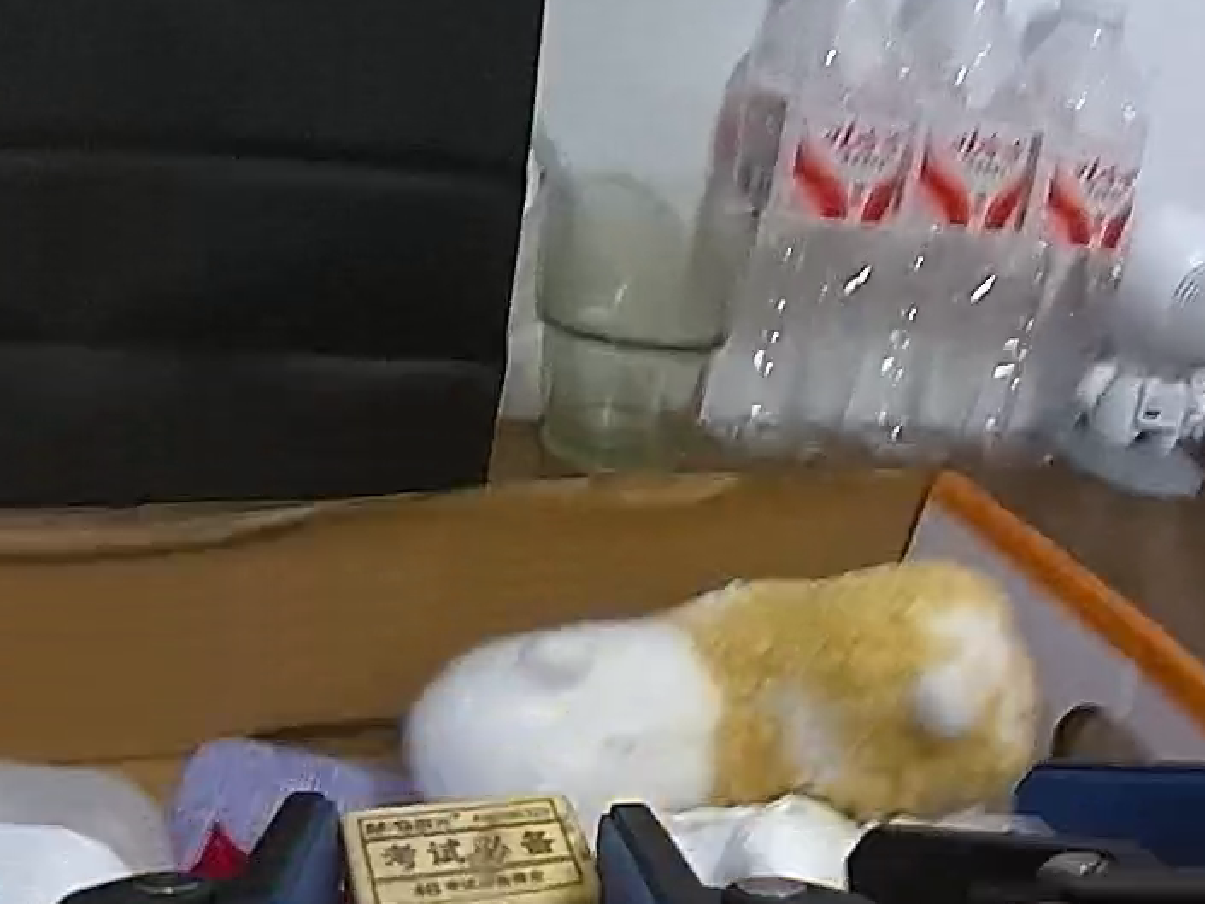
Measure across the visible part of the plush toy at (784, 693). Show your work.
Real span ≈ 12.9 cm
Edge pixels: (414, 705), (1035, 685)
Span in the image = √((1035 − 414)² + (705 − 685)²) = 621 px
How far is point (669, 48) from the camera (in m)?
0.497
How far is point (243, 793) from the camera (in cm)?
28.5
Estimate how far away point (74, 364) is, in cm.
38.7
